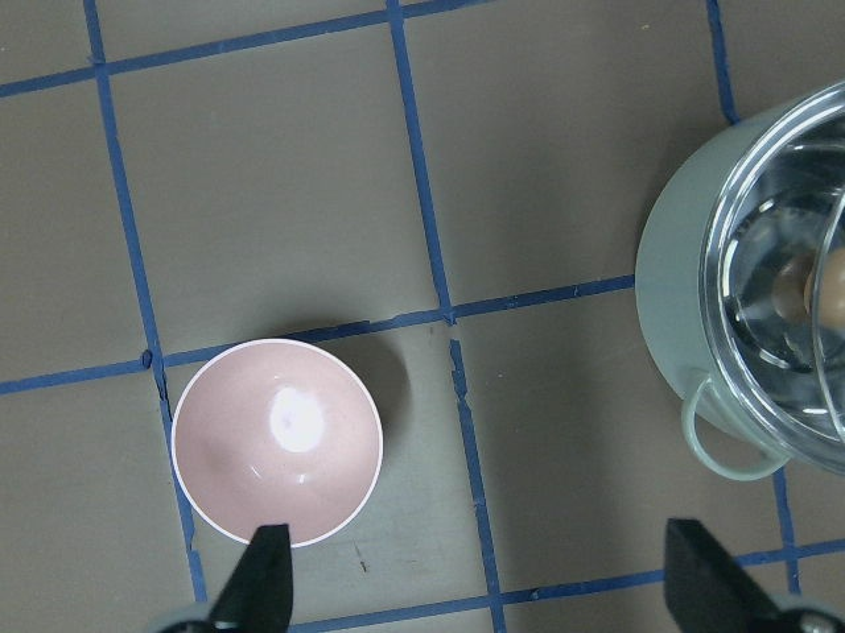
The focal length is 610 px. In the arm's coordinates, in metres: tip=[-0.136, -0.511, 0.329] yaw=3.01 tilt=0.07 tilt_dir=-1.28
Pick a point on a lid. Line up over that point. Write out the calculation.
Lid: at (773, 256)
Going straight down, the gripper lands at: (454, 374)
Error right in the picture ~ 0.218 m
Error up in the picture ~ 0.087 m
Picture right, in the arm's axes = (cos(yaw), sin(yaw)) = (cos(3.01), sin(3.01)) = (-0.991, 0.131)
Picture up, in the arm's axes = (-sin(yaw), cos(yaw)) = (-0.131, -0.991)
Move = error right * picture right + error up * picture up = 0.218 * (-0.991, 0.131) + 0.087 * (-0.131, -0.991) = (-0.227, -0.058) m
Target = tip + move = (-0.136, -0.511) + (-0.227, -0.058) = (-0.363, -0.569) m
Distance to move = sqrt((-0.227)**2 + (-0.058)**2) = 0.234 m
Lined up before the move (within 0.02 m)? 0.234 >= 0.02, so no
